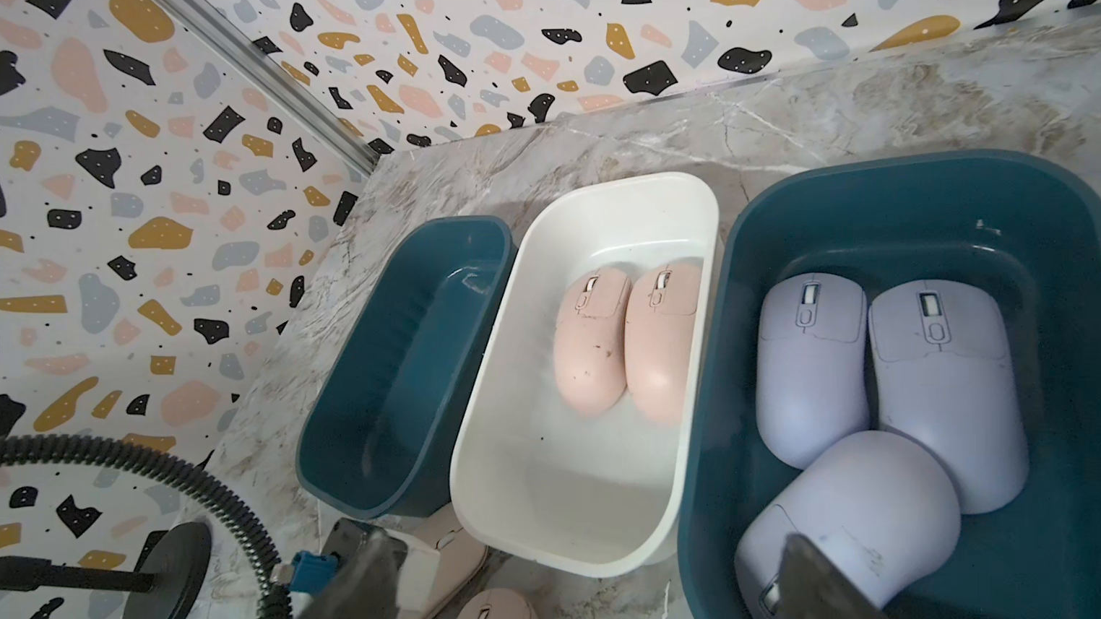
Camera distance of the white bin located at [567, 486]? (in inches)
Approximately 13.5 inches.
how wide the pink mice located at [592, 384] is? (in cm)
My estimate is 5.1 centimeters.
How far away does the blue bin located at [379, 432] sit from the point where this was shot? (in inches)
It's 18.2 inches away.
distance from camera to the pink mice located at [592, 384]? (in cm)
Its depth is about 34.3 centimeters.
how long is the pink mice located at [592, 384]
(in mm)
Estimated 102 millimeters.
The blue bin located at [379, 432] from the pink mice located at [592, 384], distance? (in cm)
Just about 24.2 centimeters.
